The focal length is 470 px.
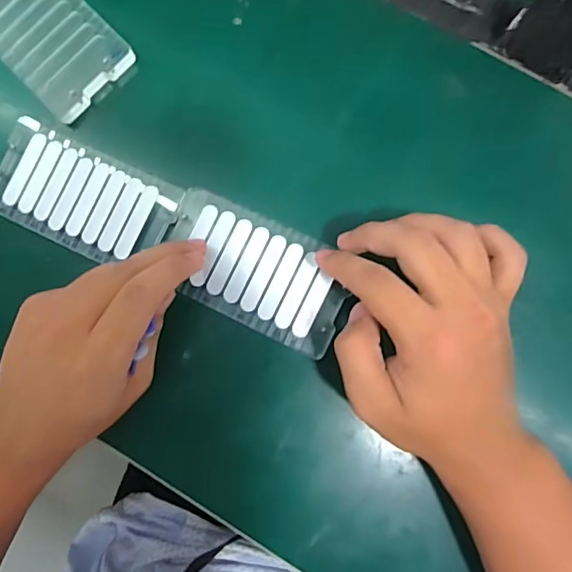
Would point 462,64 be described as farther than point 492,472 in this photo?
Yes

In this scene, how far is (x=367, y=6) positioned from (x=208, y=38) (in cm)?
10.9

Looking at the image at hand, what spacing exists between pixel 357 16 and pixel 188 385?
269 mm

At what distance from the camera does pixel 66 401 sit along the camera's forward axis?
245 mm

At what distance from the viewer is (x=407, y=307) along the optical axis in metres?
0.233

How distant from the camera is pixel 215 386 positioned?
305mm

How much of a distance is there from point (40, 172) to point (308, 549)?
295mm

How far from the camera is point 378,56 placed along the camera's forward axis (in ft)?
1.030

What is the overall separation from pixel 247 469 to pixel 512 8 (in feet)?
1.138

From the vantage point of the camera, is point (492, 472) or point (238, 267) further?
point (238, 267)

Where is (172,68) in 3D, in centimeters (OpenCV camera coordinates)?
(-7.8, -14.9, 31.4)

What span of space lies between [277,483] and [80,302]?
0.166 m

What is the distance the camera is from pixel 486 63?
314mm

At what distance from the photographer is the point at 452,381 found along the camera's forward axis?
22.9 centimetres

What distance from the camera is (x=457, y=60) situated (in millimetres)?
313

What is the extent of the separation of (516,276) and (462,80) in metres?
0.141

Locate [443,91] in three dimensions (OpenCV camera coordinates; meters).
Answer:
(0.101, -0.126, 0.311)

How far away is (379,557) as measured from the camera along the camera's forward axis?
0.992 feet

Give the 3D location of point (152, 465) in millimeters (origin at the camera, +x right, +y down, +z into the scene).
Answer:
(-86, 113, 300)

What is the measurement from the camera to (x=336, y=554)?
302mm

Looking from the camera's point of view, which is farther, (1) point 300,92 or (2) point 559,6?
(1) point 300,92
